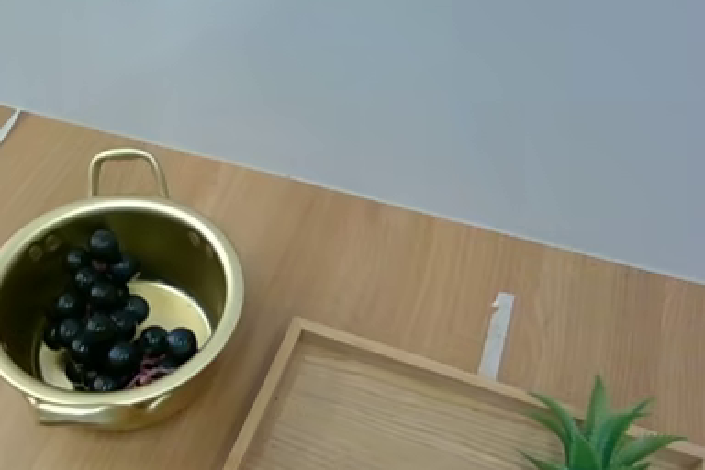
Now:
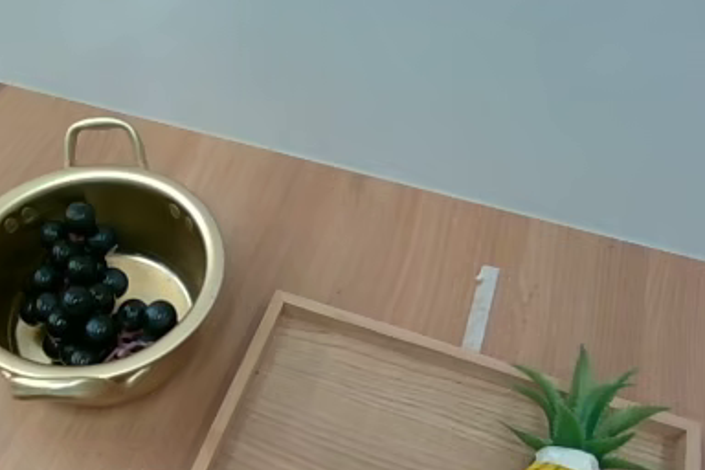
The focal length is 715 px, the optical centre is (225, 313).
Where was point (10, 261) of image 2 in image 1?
[34, 287]
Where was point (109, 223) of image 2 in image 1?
[131, 250]
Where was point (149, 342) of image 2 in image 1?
[170, 368]
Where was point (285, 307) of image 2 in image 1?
[303, 334]
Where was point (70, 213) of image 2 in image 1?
[94, 241]
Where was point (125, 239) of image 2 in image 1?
[147, 266]
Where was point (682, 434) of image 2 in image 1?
[699, 462]
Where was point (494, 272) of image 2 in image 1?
[510, 299]
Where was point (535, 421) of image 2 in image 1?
[551, 448]
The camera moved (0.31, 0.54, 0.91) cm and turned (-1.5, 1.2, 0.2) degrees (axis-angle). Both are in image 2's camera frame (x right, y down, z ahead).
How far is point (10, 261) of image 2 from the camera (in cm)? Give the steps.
Match in image 1: (34, 287)
Lens distortion: small
Corrected for the turn = (34, 287) rotated by (1.5, -1.2, -0.2) degrees = (17, 269)
Parallax in y = 269 - 261 = 8 px, too small to triangulate
Depth ~ 46.0 cm
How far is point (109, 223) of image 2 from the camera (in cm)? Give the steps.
Match in image 1: (131, 250)
Lens distortion: small
Corrected for the turn = (131, 250) rotated by (1.5, -1.2, -0.2) degrees = (115, 231)
Parallax in y = 231 - 223 = 8 px, too small to triangulate
Depth ~ 49.2 cm
